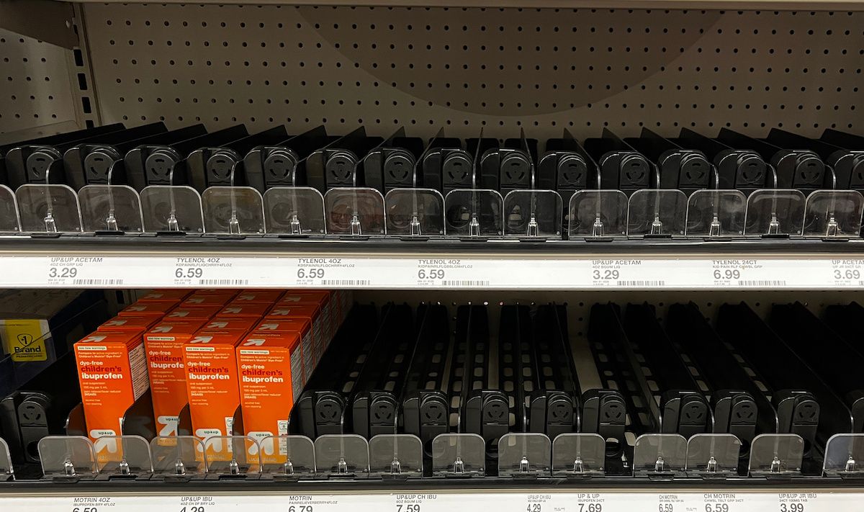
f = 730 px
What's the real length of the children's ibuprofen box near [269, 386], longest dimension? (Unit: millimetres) 130
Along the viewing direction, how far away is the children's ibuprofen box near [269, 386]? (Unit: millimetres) 727
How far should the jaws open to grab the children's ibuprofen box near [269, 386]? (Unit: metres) 0.061
